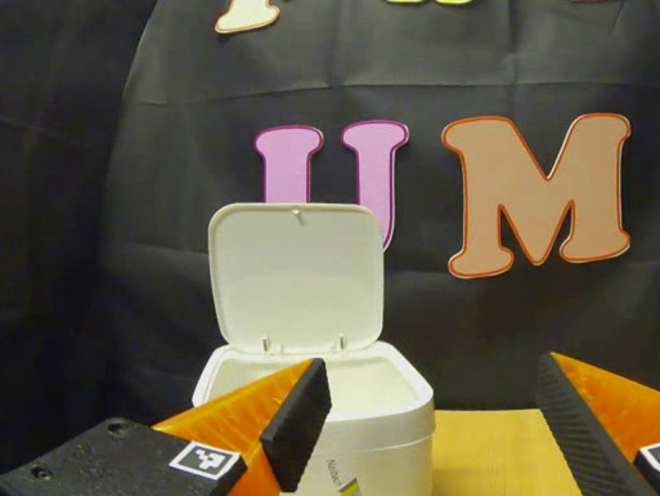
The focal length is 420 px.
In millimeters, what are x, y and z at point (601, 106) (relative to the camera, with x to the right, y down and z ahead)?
(442, -254, 520)

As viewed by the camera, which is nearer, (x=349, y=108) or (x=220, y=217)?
(x=220, y=217)

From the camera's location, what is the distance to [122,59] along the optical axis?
33.32 inches

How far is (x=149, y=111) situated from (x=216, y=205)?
1.082 ft

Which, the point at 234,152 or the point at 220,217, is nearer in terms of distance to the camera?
the point at 220,217

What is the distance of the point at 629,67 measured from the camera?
48.6cm

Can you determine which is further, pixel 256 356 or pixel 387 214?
pixel 387 214

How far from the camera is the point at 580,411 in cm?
9.7

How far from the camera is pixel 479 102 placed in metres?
0.599

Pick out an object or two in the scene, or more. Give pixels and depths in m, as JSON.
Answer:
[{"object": "white garbage bin", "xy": [364, 460], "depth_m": 0.304}]

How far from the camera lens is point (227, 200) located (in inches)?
31.39

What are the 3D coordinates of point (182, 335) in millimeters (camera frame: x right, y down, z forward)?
(-349, 239, 886)

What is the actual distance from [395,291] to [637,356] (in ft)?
1.577

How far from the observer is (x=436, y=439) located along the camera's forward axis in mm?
616

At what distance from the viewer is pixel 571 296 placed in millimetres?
602

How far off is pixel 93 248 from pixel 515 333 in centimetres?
95.1

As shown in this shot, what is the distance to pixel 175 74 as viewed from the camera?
834mm

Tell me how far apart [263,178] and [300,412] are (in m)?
0.676
